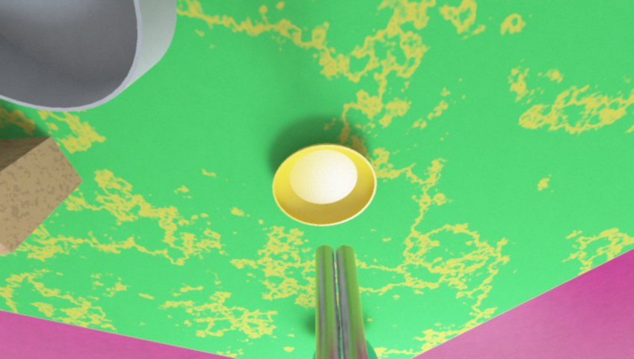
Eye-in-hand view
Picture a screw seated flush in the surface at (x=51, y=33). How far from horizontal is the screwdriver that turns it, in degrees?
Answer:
90 deg
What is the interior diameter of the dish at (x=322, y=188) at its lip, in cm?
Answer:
6.2 cm
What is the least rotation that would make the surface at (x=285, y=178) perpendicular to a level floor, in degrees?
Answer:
52 deg
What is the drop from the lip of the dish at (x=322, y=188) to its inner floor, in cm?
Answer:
1.1 cm
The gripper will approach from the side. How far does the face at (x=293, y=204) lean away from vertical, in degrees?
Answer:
44 deg
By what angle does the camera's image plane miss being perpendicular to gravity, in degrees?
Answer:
38 deg
